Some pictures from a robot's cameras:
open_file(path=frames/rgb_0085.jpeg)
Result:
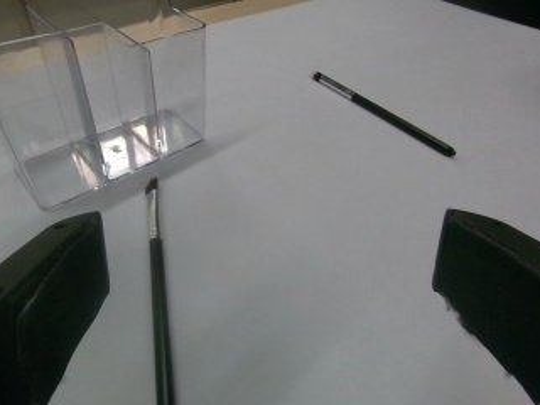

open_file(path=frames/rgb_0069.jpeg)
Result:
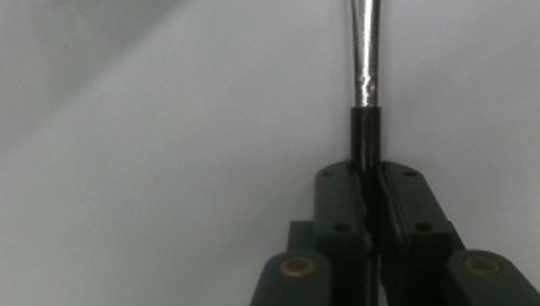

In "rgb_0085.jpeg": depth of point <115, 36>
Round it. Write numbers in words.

Eighteen centimetres

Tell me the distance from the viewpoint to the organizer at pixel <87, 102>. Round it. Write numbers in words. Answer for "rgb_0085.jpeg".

Nineteen centimetres

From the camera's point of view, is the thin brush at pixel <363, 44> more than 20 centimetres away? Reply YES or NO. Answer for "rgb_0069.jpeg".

NO

